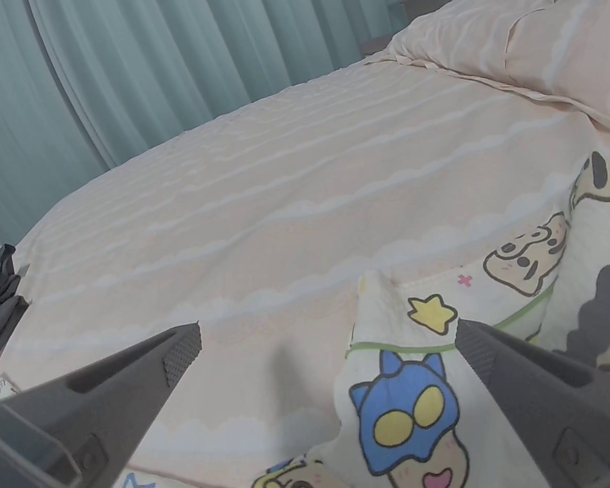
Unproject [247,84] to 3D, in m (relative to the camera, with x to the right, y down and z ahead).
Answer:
(-0.268, -0.704, 1.058)

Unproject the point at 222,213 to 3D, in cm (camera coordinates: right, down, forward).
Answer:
(-8.3, -3.0, 26.7)

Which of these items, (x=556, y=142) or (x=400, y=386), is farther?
(x=556, y=142)

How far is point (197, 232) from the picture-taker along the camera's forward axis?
10.14 inches

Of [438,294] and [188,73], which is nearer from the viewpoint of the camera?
[438,294]

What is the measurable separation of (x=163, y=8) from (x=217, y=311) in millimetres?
1328

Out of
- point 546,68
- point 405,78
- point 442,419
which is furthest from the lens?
point 405,78

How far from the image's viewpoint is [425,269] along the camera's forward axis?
13.1cm

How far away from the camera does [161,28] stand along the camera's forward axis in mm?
857

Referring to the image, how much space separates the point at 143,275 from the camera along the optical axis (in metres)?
0.235

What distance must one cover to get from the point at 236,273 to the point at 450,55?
44.4cm

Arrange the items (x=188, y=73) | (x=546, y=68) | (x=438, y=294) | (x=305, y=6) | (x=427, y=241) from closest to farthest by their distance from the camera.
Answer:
(x=438, y=294), (x=427, y=241), (x=546, y=68), (x=305, y=6), (x=188, y=73)

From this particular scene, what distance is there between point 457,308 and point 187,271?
0.192 metres

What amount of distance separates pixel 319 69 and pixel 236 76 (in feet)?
1.252

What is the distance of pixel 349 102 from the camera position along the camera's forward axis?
0.398 m

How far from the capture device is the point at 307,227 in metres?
0.196

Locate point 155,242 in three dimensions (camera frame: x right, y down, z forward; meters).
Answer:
(-0.164, 0.002, 0.278)

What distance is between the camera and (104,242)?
346 mm

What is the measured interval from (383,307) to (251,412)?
0.075 metres

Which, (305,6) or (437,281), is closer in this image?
(437,281)

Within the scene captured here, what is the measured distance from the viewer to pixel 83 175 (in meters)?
1.254

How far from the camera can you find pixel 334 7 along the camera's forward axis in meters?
0.895

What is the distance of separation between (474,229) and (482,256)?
21 millimetres
